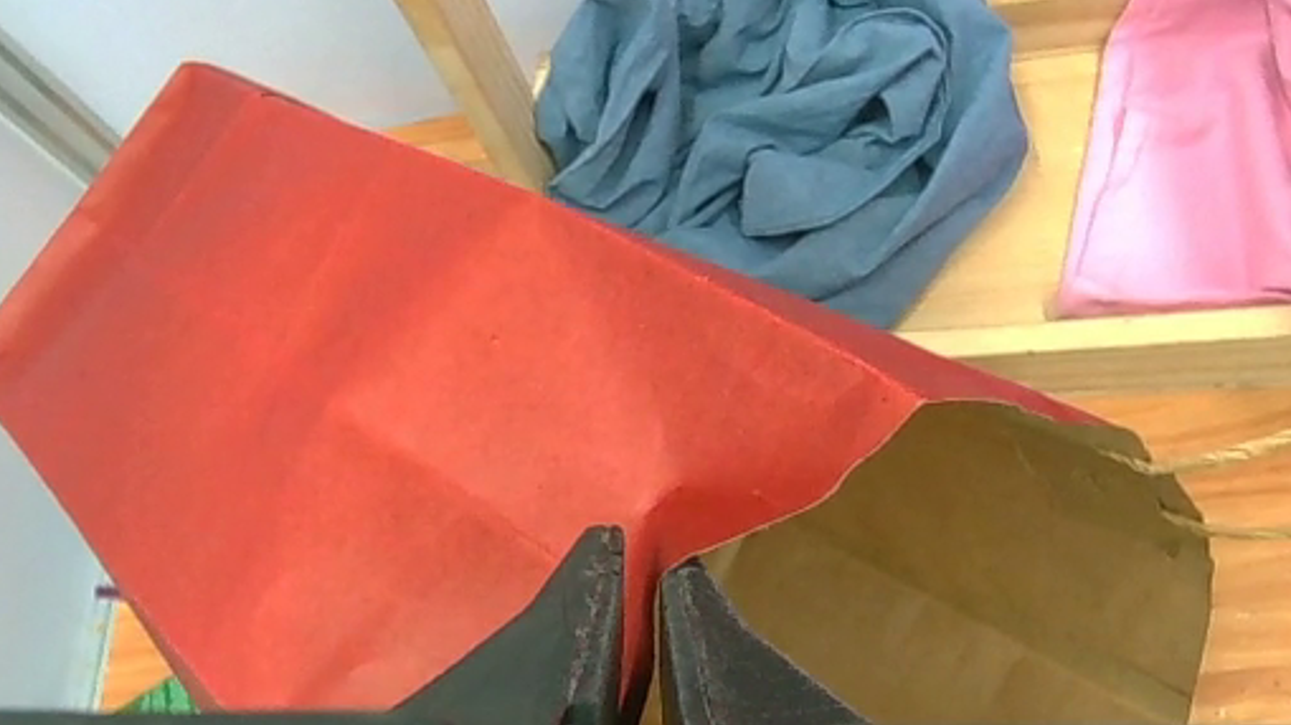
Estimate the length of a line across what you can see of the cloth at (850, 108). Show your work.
Physical size ≈ 23.8 cm
Opposite edges: (583, 5), (1016, 172)
Size in the image = √((1016 - 583)² + (172 - 5)²) = 464 px
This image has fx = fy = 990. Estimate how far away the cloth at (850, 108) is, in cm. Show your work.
Distance = focal length × physical size / size in the image = 990 × 23.8 / 464 = 50.8 cm
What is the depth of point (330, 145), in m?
0.231
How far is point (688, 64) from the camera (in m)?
0.544
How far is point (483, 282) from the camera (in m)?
0.191
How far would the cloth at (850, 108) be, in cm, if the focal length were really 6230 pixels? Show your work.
Distance = focal length × physical size / size in the image = 6230 × 23.8 / 464 = 319.6 cm
